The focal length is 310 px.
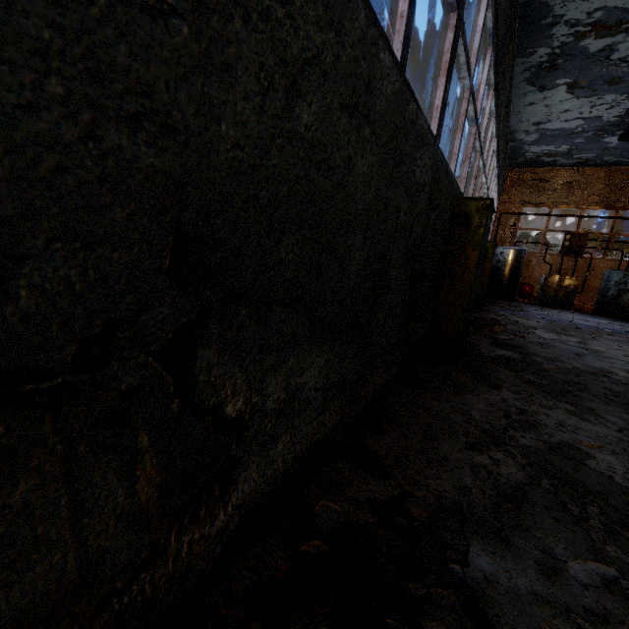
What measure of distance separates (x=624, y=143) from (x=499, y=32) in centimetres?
1191

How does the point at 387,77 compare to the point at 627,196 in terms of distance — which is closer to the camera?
the point at 387,77

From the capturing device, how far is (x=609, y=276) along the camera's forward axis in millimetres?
14289

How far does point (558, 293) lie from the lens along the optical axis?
1561 cm

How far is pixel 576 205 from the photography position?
51.5ft

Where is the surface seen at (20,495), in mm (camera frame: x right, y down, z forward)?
(-628, 387, 671)

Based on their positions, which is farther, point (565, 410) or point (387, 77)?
point (565, 410)

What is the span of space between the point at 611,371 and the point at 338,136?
6.82 m

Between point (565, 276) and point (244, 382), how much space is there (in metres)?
19.0

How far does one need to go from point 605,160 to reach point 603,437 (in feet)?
56.6

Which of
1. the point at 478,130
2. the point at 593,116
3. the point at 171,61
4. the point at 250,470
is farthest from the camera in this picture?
the point at 593,116

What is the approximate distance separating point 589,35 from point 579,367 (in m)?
7.58

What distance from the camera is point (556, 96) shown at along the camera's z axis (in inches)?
381

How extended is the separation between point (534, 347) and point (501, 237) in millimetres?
13126

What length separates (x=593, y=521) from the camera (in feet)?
6.60

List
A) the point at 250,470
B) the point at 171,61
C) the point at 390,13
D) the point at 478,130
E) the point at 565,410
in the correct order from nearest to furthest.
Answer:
the point at 171,61 → the point at 250,470 → the point at 390,13 → the point at 565,410 → the point at 478,130

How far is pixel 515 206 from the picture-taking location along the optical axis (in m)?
16.9

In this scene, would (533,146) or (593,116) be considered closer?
(593,116)

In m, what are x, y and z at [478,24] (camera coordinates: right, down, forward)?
(2.08, -3.70, 4.00)

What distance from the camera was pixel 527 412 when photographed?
3.49 metres

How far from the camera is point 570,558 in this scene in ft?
5.65

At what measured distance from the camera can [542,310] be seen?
14180 millimetres

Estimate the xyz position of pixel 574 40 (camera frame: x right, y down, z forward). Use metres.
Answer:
(6.06, -6.38, 7.33)
